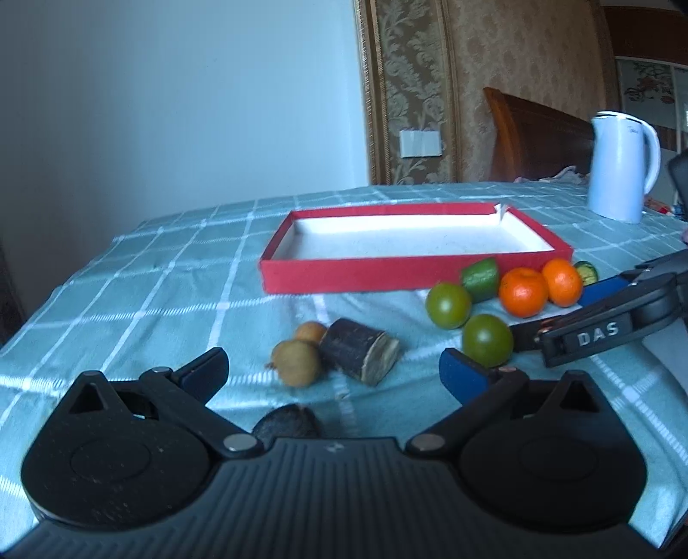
**From the camera's viewpoint, is the spot at pixel x=434, y=368 closer in than the spot at pixel x=166, y=523? Answer yes or no.**
No.

**From the camera's viewpoint, is the spot at pixel x=146, y=39 closer in than the spot at pixel x=355, y=318? Answer yes or no.**
No.

**From the camera's viewpoint, is the spot at pixel x=539, y=397 closer in than the spot at pixel x=359, y=308? Answer yes or no.**
Yes.

**Camera distance of the spot at pixel x=530, y=312? Tell me briefly.**
0.210 meters, roughly.

**The spot at pixel x=146, y=39 from the spot at pixel x=539, y=397, distance? Tell me briefly.**
roughly 1.023 meters

**Now find how far the spot at pixel x=434, y=368 is from the spot at pixel x=359, y=308. Answer in a sentence.**
My estimate is 0.090 meters.

